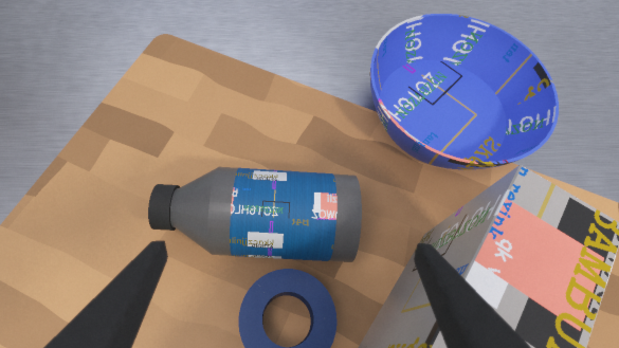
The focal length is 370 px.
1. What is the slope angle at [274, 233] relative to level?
Around 42°
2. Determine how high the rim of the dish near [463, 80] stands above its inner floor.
Around 3.9 cm
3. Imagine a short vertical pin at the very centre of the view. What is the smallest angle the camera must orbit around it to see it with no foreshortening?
Around 64°
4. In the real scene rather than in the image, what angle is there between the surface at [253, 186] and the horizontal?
Around 13°
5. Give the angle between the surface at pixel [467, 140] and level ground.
Around 0°
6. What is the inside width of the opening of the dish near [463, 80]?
Around 14.3 cm
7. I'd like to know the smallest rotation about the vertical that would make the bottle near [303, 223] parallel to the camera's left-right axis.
Around 1°
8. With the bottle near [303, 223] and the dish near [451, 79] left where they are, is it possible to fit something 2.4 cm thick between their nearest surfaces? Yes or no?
Yes
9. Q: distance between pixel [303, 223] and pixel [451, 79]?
Around 21.7 cm
